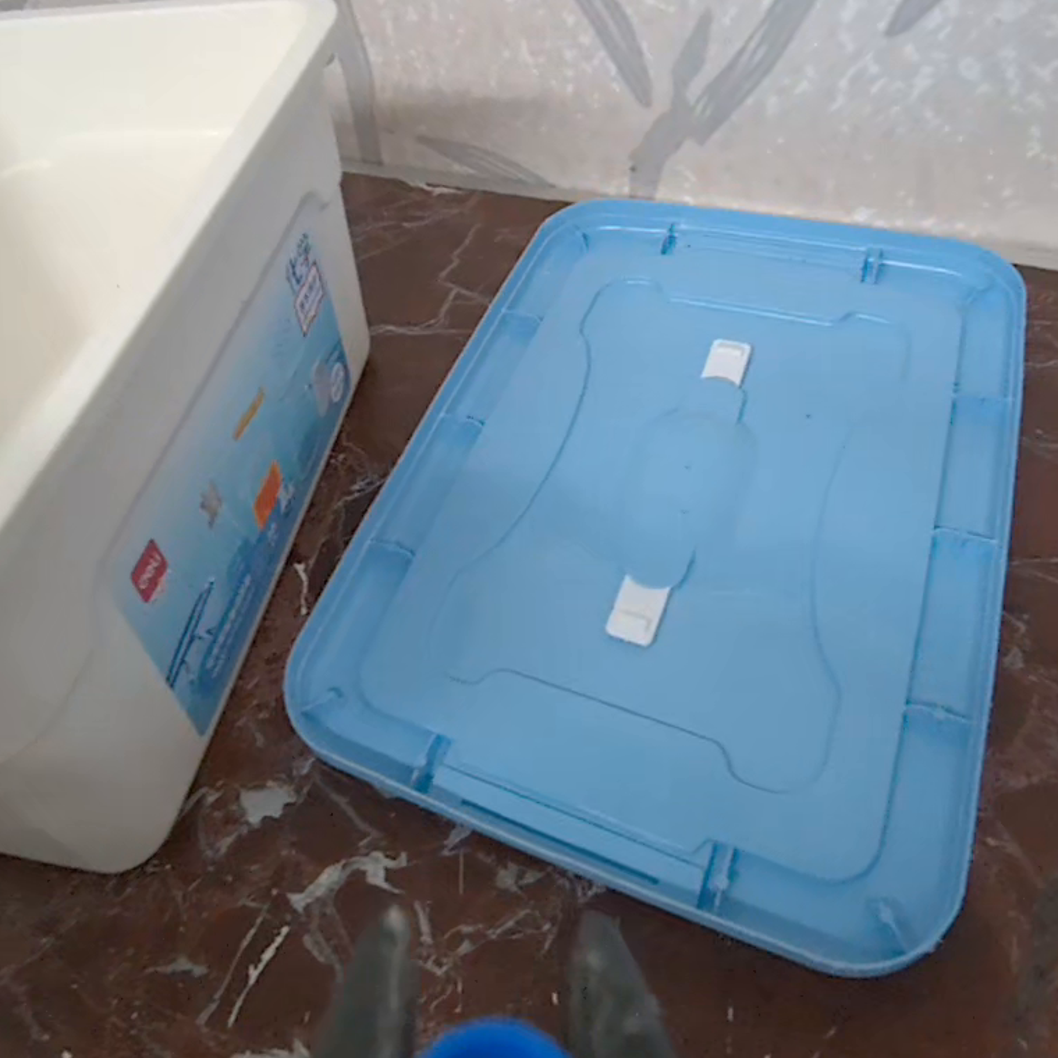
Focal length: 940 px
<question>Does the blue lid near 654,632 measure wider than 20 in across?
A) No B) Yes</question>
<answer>A</answer>
